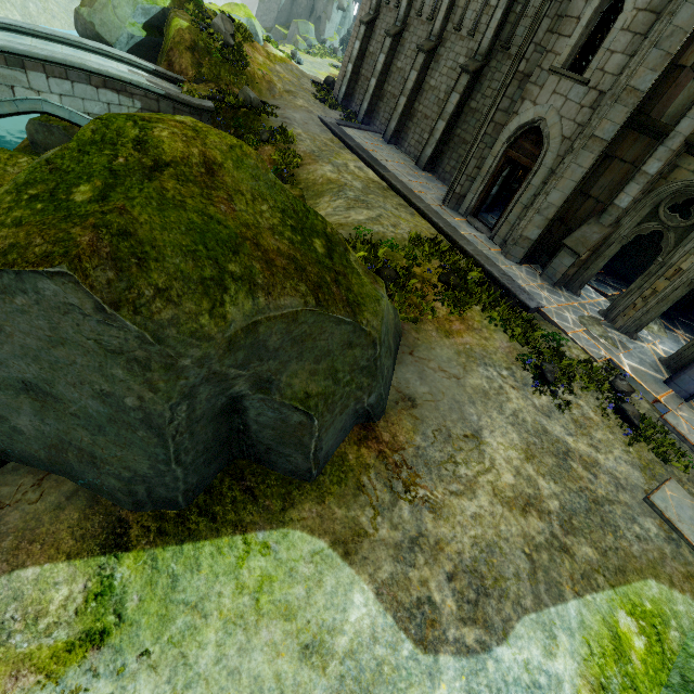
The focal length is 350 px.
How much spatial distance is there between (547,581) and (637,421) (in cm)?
509

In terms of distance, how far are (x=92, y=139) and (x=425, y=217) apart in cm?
1148

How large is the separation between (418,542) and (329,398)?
2.50 meters

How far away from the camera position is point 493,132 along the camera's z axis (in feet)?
41.9

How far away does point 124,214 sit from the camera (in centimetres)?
334

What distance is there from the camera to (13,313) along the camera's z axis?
326 centimetres

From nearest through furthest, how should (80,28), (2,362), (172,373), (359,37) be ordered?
(172,373) < (2,362) < (80,28) < (359,37)

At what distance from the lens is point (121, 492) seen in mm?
4168

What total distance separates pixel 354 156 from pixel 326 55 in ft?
136

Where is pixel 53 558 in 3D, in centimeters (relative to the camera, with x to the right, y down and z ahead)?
(-318, 230, 377)

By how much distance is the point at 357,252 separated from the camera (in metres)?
9.39

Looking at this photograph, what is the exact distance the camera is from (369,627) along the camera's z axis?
165 inches

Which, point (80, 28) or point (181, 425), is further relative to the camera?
point (80, 28)

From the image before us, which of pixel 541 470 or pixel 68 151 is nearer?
pixel 68 151

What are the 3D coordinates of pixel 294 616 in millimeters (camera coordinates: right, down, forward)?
(-613, 3140, 4043)

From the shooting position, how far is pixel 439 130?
1664 centimetres

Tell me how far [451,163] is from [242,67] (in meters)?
11.5

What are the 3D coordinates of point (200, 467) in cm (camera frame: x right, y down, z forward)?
(-185, 152, 437)

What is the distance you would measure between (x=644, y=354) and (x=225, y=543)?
41.0 feet

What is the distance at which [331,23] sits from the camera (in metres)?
52.0

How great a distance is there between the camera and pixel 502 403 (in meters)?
7.71

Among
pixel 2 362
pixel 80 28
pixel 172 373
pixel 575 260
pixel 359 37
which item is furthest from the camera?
pixel 359 37

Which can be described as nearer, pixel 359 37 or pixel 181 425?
pixel 181 425
